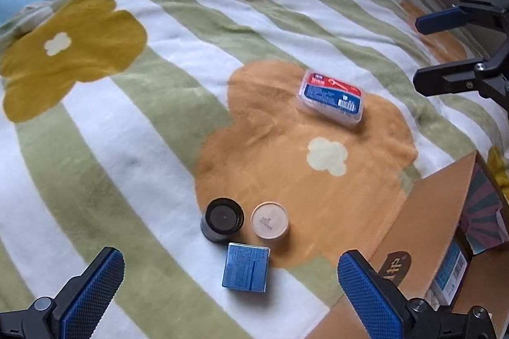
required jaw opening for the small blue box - 35 millimeters
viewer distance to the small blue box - 202 millimeters
